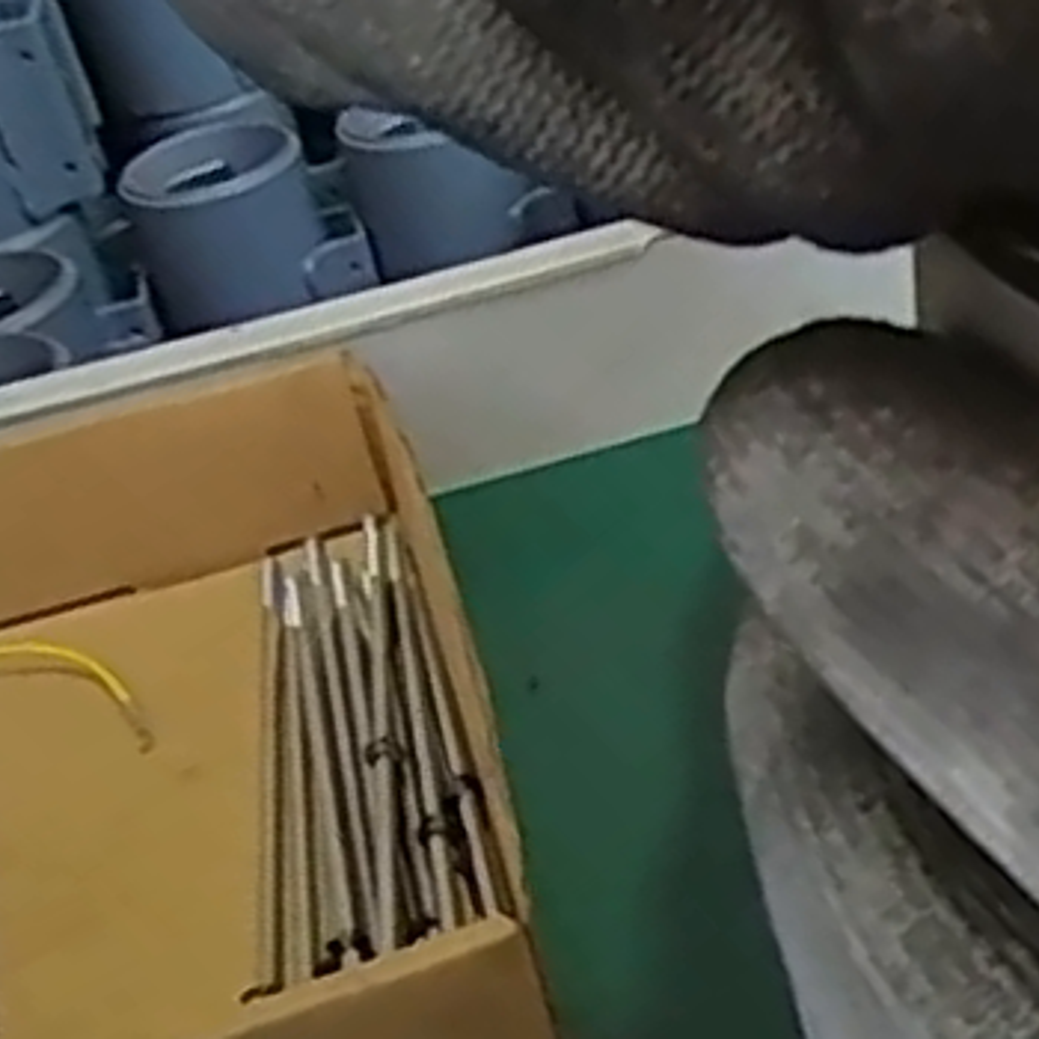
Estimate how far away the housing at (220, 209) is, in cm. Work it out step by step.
Opposite edges: (191, 127), (248, 320)
True size ≈ 9.3 cm
Size in the image = √((248 - 191)² + (320 - 127)²) = 201 px
Focal length ≈ 1750 px
Distance = focal length × true size / size in the image = 1750 × 9.3 / 201 = 81.0 cm
